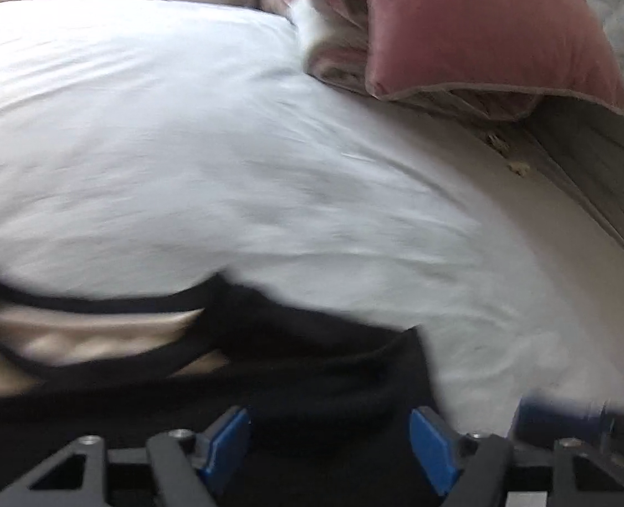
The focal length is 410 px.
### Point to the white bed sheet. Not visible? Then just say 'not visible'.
<165, 147>

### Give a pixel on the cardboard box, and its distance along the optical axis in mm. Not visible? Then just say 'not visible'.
not visible

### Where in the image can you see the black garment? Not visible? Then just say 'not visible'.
<332, 386>

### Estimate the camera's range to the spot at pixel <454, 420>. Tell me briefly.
229 mm or so.

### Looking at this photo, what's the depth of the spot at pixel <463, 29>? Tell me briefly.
About 480 mm.

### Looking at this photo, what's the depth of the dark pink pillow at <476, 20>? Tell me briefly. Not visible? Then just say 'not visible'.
Looks like 469 mm.

